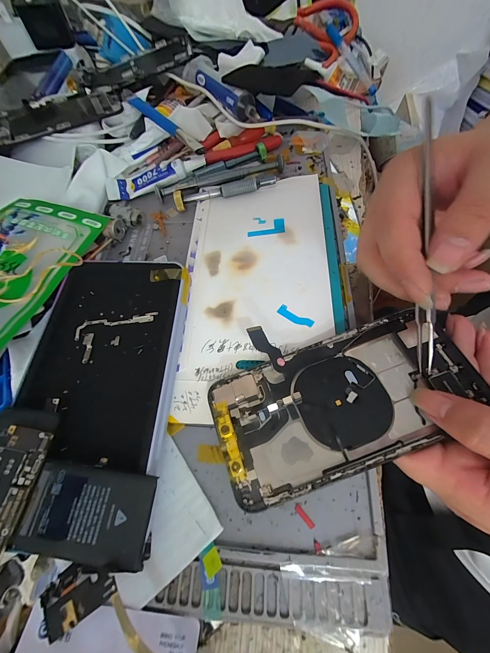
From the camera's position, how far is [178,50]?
0.314 m

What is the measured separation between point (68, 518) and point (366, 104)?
0.520m

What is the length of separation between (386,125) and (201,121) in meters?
0.209

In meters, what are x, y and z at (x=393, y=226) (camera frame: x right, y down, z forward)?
(0.082, -0.055, 0.142)

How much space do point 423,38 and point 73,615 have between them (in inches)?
45.47

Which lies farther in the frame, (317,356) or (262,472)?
(317,356)

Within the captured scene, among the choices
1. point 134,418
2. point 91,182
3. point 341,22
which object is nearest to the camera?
point 134,418

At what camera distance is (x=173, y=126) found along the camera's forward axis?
0.274 meters

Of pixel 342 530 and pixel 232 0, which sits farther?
pixel 232 0

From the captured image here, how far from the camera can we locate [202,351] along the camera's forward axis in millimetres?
186

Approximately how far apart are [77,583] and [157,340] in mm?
133

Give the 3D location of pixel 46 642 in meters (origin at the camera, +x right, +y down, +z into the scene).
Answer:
(-0.096, 0.153, 0.117)

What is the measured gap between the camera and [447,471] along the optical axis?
128 millimetres

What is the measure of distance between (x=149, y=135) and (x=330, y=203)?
0.211m

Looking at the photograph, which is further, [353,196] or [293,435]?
[353,196]

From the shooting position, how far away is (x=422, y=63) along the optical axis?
0.697 metres

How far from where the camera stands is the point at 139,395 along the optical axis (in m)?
0.168

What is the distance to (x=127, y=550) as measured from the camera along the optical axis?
12.1 centimetres

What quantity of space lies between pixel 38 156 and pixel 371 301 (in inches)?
14.53

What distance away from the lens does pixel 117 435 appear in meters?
0.155

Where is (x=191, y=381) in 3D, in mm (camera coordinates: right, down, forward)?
(-38, 39, 177)

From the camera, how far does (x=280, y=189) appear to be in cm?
25.0

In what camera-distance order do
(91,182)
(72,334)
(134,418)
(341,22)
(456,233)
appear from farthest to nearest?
1. (341,22)
2. (91,182)
3. (72,334)
4. (134,418)
5. (456,233)
